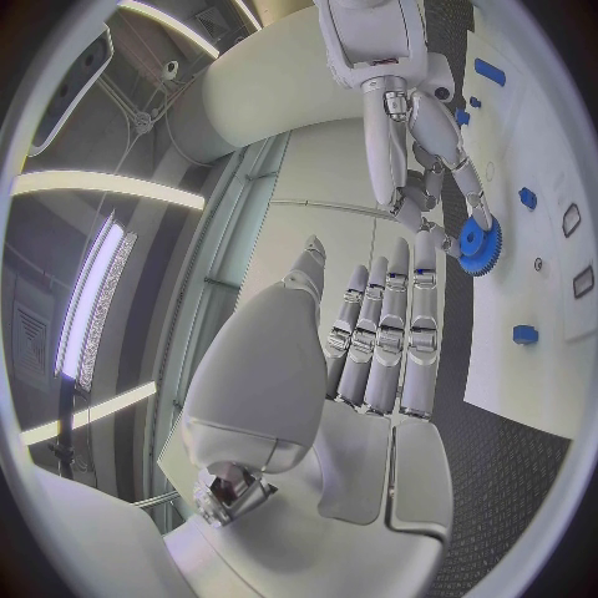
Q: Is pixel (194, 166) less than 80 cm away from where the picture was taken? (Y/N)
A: N
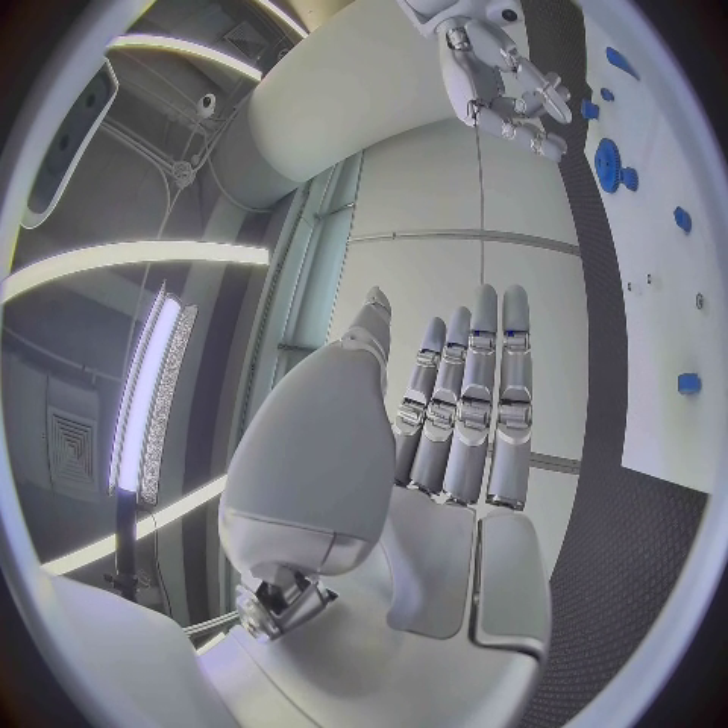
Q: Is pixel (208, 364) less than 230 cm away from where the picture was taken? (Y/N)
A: Y
